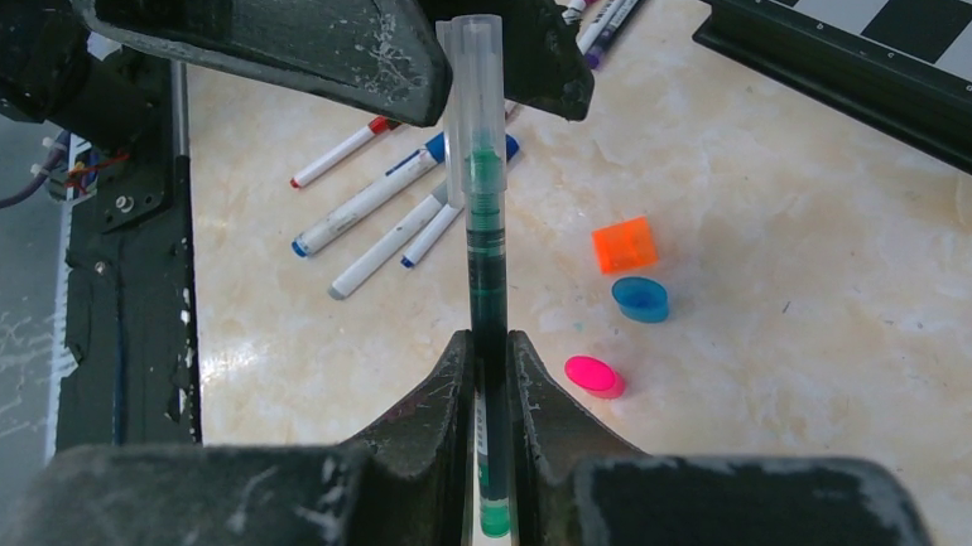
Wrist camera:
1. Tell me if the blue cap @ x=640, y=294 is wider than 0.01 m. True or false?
true
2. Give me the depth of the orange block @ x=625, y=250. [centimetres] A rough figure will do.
29 cm
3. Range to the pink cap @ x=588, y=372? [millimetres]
261 mm
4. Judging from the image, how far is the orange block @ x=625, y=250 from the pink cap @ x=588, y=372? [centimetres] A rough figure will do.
7 cm
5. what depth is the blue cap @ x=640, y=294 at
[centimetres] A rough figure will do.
27 cm
